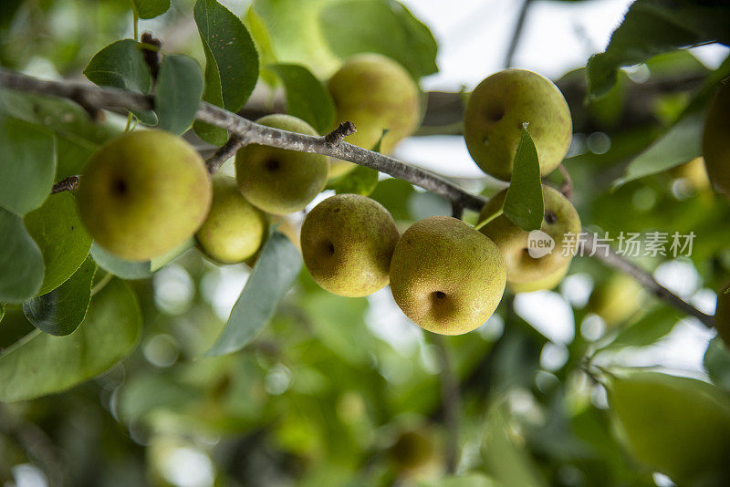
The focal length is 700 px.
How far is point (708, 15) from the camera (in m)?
0.372
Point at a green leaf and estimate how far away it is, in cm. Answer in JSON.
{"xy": [260, 294], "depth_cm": 35.7}
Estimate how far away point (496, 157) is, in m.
0.359
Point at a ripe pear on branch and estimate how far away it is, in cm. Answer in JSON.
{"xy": [144, 194], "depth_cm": 25.0}
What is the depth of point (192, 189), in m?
0.257
